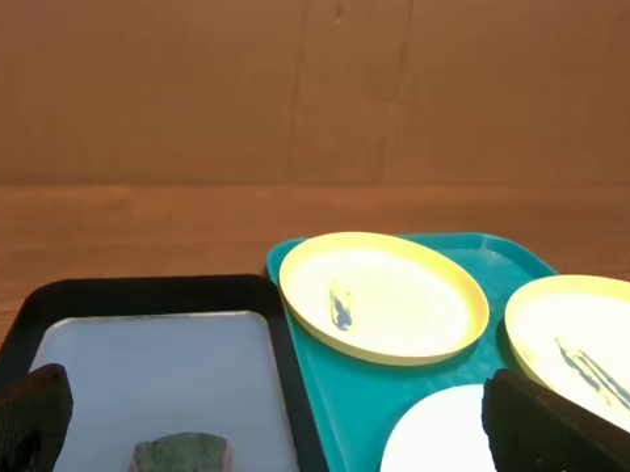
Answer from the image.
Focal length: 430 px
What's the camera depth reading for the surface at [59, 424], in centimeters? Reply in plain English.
Seen from the camera, the surface at [59, 424] lies at a depth of 8.6 cm.

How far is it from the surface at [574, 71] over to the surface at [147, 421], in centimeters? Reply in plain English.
The straight-line distance between the surface at [574, 71] and the surface at [147, 421] is 73.9 cm.

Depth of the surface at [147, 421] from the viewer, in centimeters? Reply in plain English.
The surface at [147, 421] appears at a camera distance of 25.9 cm.

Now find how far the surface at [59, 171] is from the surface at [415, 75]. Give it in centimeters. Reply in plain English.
Between the surface at [415, 75] and the surface at [59, 171], the distance is 51.0 cm.

